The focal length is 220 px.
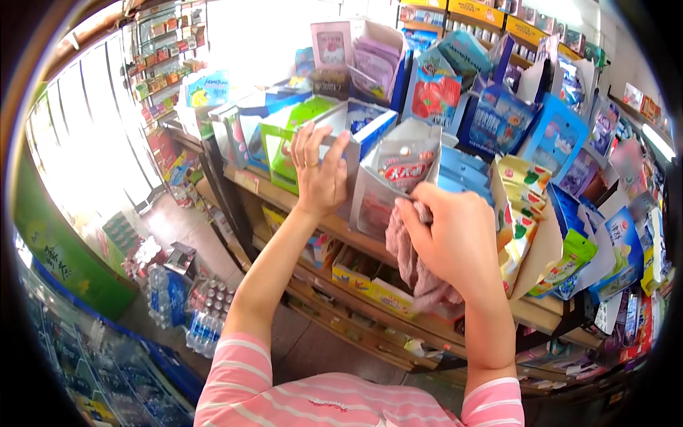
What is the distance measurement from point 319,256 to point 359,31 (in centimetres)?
54.8

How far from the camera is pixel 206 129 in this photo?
1.403ft

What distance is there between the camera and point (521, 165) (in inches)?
10.29

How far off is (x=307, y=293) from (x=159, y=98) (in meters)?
2.29

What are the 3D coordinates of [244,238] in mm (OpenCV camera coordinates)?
(-368, 99, 713)

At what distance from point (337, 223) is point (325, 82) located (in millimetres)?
307

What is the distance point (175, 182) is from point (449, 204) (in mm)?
912

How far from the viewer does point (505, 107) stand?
25.1 centimetres

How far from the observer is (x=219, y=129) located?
1.405 ft

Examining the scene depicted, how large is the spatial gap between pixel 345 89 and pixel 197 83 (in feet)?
1.15

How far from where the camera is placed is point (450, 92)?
0.31 metres

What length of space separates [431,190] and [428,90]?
0.802 feet

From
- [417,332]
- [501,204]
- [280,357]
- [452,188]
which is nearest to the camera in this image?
[501,204]

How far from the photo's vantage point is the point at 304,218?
1.069 feet

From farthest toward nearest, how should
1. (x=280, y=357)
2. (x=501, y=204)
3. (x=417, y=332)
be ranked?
(x=280, y=357) → (x=417, y=332) → (x=501, y=204)

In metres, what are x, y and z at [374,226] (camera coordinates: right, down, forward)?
(0.037, 0.023, 0.317)

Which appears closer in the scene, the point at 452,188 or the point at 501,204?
the point at 501,204

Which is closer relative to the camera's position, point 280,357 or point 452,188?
point 452,188

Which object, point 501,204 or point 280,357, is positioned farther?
point 280,357

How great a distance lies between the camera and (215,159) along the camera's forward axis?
47.6 cm

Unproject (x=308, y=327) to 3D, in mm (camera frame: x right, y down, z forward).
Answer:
(-252, 742, 1235)

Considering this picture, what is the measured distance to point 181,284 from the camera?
1.08 meters

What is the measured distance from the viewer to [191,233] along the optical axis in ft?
5.51
